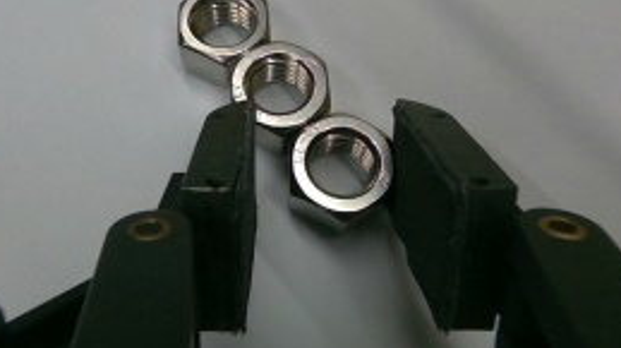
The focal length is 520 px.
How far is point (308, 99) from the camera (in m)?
0.096
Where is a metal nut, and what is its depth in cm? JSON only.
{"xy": [341, 135], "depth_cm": 9.4}
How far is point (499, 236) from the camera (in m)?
0.069
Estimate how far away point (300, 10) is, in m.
0.131
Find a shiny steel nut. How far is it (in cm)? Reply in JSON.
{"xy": [224, 6], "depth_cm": 12.5}
